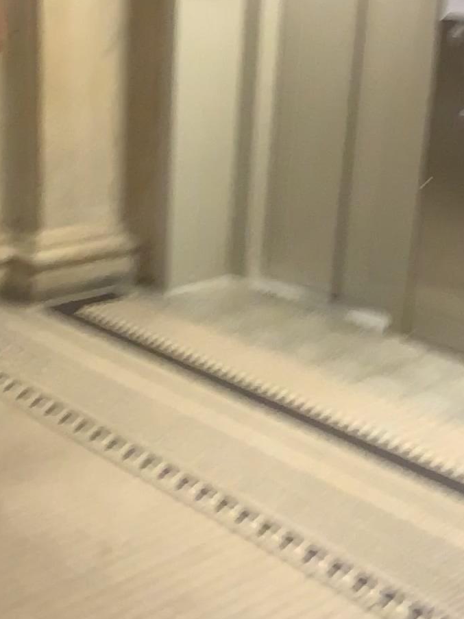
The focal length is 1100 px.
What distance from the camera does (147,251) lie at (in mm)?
4883

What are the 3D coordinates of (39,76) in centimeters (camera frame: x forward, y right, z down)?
(439, -78, -94)

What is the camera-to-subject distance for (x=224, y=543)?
2.86 metres

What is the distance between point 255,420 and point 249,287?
55.0 inches

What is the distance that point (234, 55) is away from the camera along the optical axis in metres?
4.67

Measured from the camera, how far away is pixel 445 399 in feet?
12.7

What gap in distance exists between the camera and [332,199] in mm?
4712

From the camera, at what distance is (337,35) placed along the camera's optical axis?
452 centimetres

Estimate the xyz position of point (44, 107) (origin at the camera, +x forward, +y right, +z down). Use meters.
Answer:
(4.44, -0.77, -0.83)

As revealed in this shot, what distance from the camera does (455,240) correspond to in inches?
162

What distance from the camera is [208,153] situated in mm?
4750

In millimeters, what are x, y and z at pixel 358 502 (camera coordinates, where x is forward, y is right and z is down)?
(3119, 352, 542)

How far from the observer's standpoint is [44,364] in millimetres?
4004
